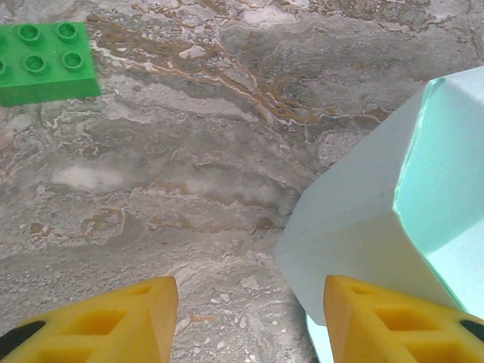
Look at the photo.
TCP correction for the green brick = Left by 10 cm, up by 6 cm
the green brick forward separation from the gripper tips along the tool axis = 8 cm
